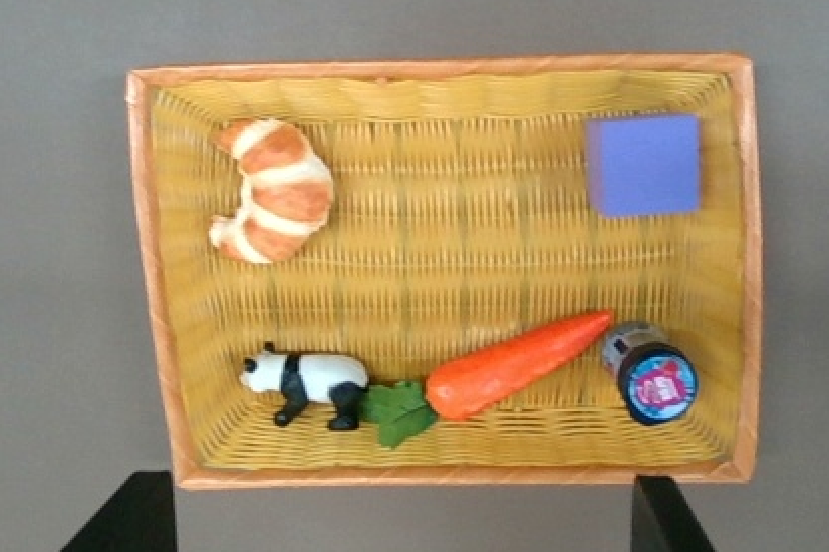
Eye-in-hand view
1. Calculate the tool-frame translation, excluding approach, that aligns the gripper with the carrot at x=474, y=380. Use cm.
right by 2.6, then down by 7.8
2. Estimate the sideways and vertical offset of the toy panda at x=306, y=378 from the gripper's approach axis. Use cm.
left by 9.4, then down by 7.9
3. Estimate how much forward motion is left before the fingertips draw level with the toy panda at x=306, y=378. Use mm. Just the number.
384
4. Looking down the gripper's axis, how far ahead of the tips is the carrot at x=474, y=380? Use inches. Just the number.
14.8
